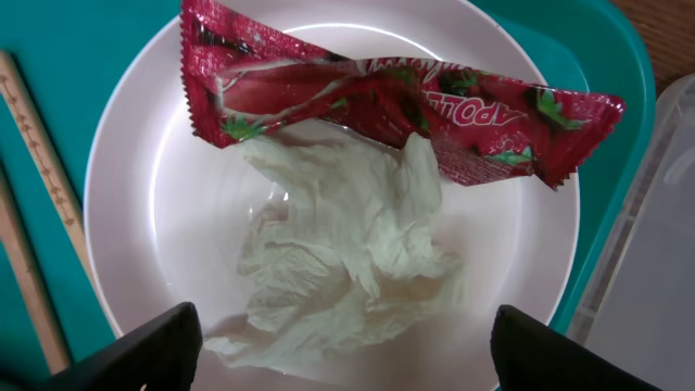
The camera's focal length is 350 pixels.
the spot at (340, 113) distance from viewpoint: 13.0 cm
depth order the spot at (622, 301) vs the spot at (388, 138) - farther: The spot at (622, 301)
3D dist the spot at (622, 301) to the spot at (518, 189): 8.0 cm
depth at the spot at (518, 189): 14.7 cm
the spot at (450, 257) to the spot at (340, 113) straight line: 7.7 cm
